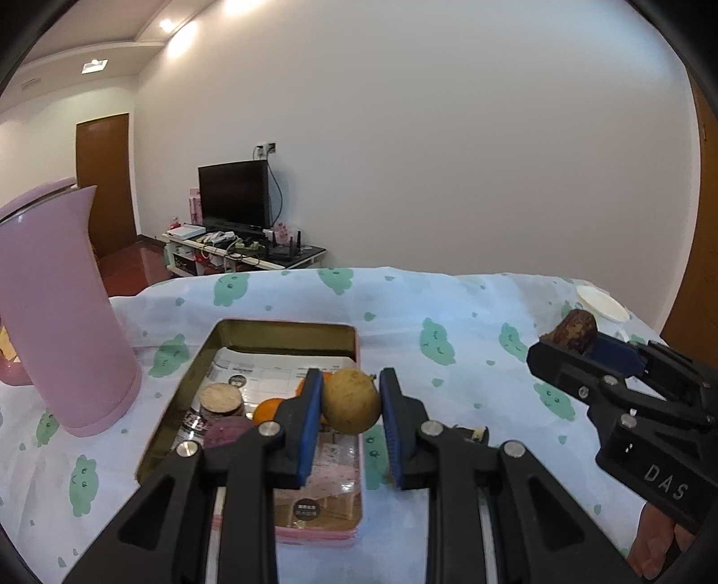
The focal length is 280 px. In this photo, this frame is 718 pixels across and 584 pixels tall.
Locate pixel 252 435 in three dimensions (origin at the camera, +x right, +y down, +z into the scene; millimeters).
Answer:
(-30, 39, 74)

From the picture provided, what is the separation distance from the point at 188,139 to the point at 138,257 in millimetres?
1717

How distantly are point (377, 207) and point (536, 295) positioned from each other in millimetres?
1129

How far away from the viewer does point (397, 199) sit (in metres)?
1.299

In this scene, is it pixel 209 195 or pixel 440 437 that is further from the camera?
pixel 209 195

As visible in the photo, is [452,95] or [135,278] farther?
[135,278]

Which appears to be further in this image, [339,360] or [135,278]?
[135,278]

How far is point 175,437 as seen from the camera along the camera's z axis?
0.173m

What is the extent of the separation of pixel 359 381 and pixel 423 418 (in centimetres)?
3.1

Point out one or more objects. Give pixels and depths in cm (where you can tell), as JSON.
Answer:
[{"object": "open pink tin", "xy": [251, 335], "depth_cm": 28.4}, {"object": "green-patterned white tablecloth", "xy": [449, 305], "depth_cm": 34.5}, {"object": "round yellowish-tan fruit", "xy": [351, 401], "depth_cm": 10.2}, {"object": "tall pink kettle", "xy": [59, 314]}]

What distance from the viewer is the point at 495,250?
1170mm

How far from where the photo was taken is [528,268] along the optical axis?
1.118 metres

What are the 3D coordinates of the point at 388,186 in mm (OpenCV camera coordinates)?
(185, -612, 1291)

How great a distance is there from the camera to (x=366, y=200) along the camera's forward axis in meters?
1.376

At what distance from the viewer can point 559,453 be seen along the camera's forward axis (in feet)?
0.595

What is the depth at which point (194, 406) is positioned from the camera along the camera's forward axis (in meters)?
0.208

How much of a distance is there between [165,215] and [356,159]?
247.1cm

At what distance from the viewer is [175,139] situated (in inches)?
76.18
